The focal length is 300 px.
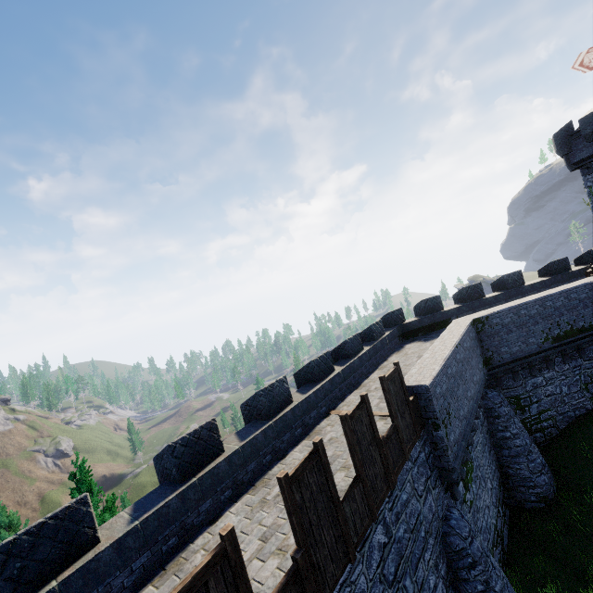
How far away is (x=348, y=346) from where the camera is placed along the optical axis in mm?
13859

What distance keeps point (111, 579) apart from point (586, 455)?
62.2ft

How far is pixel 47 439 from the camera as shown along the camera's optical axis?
7944 centimetres

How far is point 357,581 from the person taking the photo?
17.3 feet

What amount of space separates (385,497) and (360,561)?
52.4 inches

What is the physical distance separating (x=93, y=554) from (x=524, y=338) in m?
18.3

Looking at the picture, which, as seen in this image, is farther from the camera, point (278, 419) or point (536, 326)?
point (536, 326)

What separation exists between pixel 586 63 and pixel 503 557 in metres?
29.3

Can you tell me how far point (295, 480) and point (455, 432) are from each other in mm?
7093

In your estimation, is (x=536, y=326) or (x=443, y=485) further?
(x=536, y=326)

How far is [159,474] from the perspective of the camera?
7594mm

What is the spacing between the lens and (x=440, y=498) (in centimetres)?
863

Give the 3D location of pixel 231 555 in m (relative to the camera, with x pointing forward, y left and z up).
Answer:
(3.58, 0.79, -3.13)

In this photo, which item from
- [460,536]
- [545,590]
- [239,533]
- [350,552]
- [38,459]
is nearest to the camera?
[350,552]

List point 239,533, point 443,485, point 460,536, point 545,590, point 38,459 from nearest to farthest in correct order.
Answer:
point 239,533 < point 460,536 < point 443,485 < point 545,590 < point 38,459

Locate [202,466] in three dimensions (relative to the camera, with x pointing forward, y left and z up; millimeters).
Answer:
(7449, 2363, -4272)

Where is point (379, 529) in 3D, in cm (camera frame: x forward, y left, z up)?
(609, -170, -478)

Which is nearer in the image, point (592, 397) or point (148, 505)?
point (148, 505)

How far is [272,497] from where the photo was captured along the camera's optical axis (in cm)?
725

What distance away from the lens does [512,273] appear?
64.8ft

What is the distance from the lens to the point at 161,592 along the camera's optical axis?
214 inches

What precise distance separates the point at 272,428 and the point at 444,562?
570 centimetres

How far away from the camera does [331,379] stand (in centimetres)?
1180
